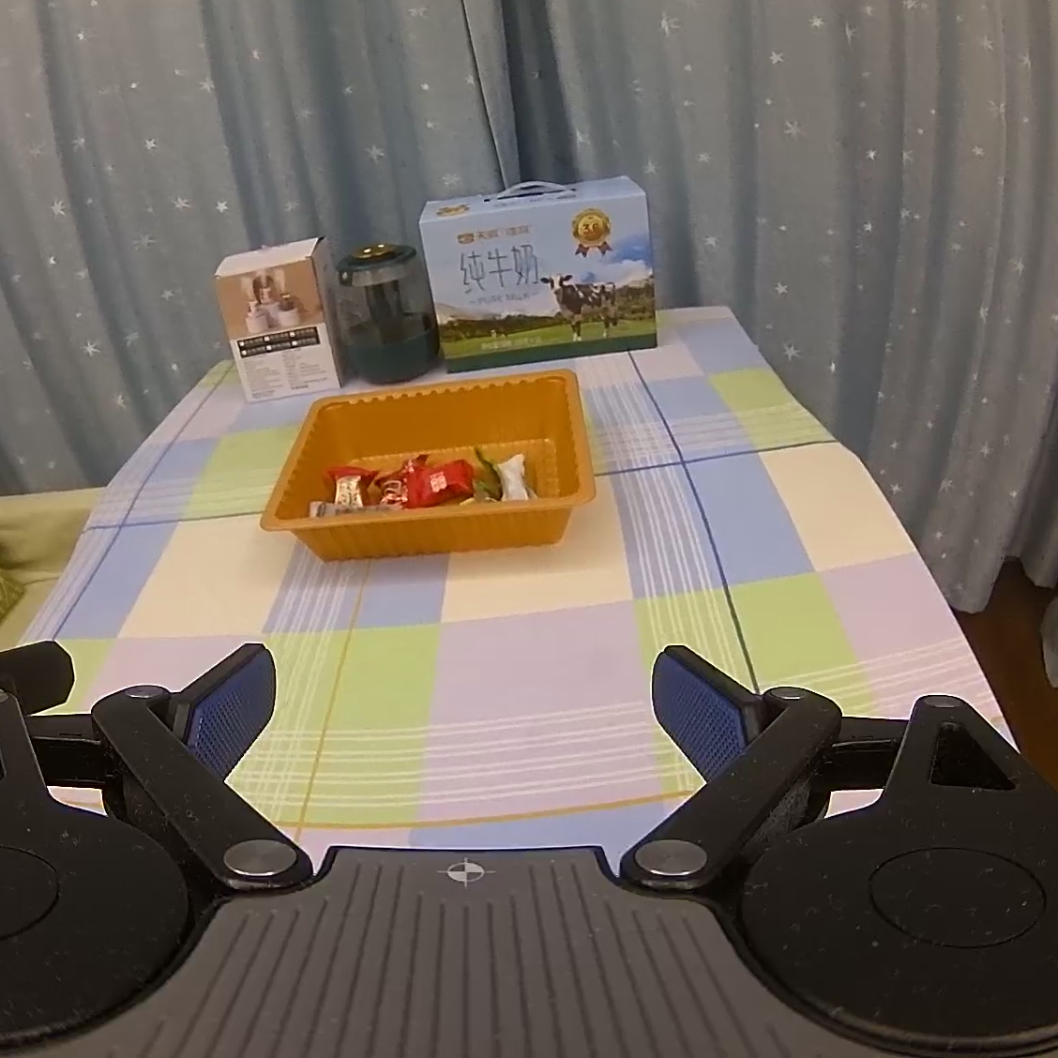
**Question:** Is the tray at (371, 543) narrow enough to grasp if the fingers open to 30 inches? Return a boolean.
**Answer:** true

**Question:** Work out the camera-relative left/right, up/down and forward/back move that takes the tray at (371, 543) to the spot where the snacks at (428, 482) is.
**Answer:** right 1.8 inches; up 2.0 inches; forward 2.2 inches

